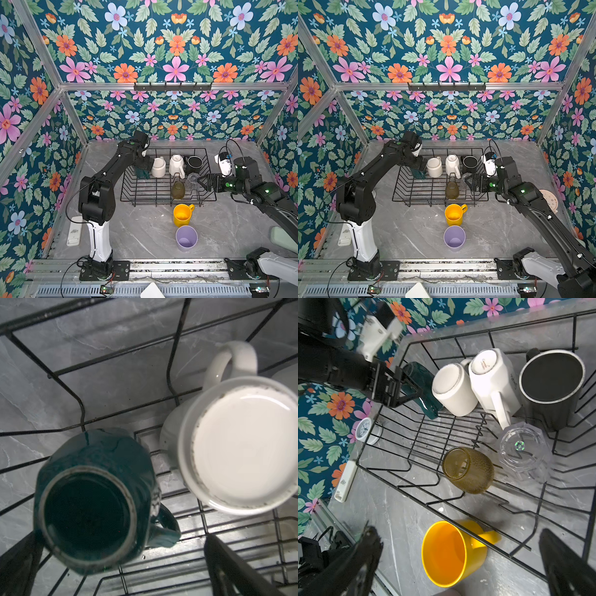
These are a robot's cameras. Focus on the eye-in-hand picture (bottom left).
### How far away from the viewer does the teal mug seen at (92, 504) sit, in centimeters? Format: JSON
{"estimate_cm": 7.4}

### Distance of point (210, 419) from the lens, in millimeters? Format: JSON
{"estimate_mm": 106}

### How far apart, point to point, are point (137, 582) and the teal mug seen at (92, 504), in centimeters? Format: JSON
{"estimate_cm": 20.8}

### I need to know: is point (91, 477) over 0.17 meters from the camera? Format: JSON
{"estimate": false}

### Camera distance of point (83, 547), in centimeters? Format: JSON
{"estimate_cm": 7.5}

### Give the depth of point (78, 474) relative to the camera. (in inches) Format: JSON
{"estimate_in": 2.8}

